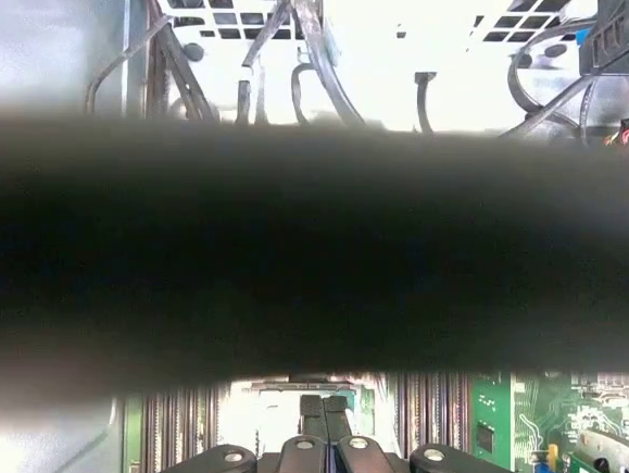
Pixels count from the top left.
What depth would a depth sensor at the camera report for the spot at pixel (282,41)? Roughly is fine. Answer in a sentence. Along the camera's viewing axis, the spot at pixel (282,41) is 230 mm out.
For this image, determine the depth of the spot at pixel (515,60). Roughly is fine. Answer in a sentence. The camera sees the spot at pixel (515,60) at a depth of 217 mm.
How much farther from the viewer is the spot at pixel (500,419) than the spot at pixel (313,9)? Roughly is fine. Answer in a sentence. The distance from the camera to the spot at pixel (500,419) exceeds that to the spot at pixel (313,9) by 31 mm.
